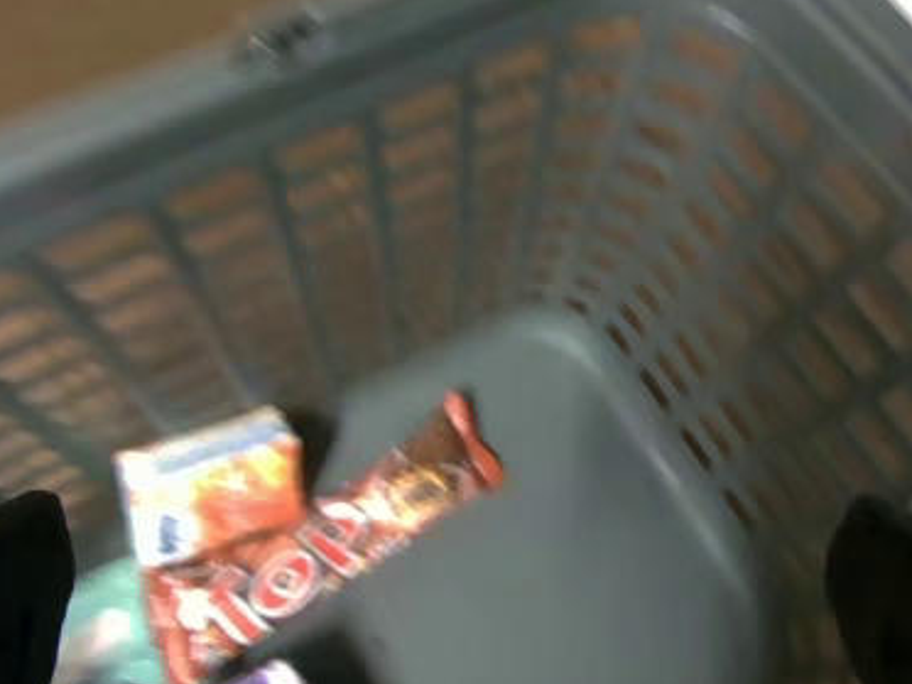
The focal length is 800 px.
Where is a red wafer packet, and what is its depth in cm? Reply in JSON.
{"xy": [224, 596], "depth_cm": 34.1}
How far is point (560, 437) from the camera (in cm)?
41.9
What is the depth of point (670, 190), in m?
0.31
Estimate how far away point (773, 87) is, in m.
0.24
